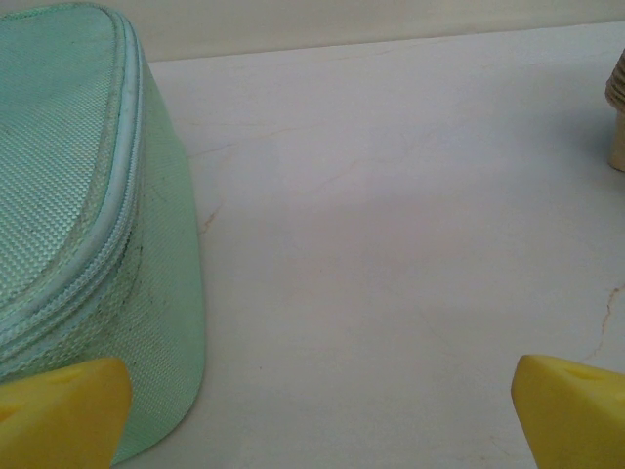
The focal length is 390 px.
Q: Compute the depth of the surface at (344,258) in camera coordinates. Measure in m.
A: roughly 0.200 m
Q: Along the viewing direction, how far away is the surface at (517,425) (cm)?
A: roughly 14.1 cm
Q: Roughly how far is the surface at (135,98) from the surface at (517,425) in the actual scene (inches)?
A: roughly 7.6 in
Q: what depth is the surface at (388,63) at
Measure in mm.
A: roughly 343 mm
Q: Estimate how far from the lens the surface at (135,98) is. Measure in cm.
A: roughly 15.0 cm
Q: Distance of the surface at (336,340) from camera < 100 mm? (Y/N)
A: N
